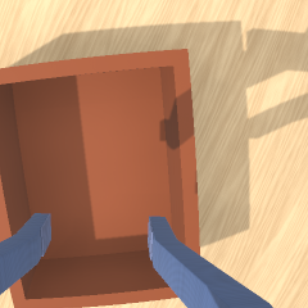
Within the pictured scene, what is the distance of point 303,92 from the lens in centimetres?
25.8

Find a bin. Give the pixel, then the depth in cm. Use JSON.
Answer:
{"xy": [91, 170], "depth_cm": 24.9}

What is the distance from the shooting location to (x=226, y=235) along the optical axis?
0.27 m

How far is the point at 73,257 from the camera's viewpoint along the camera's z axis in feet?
0.85

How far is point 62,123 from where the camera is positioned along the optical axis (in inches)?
9.50

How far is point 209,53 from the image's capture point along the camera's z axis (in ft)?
0.81

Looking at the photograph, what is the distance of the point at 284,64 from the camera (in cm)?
25.3
